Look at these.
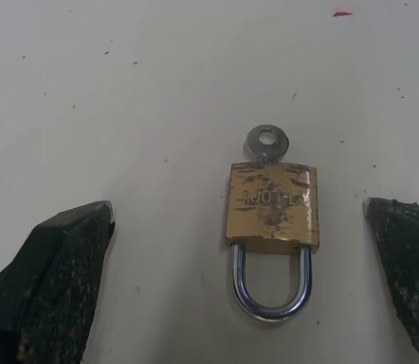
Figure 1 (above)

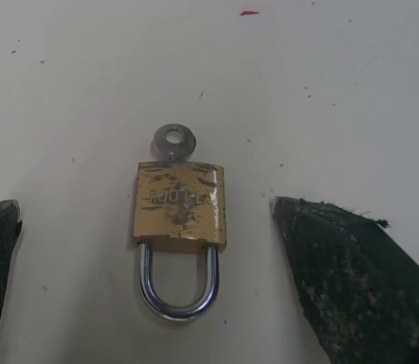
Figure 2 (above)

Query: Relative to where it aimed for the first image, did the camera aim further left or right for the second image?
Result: right
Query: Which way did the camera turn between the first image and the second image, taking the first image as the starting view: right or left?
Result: right
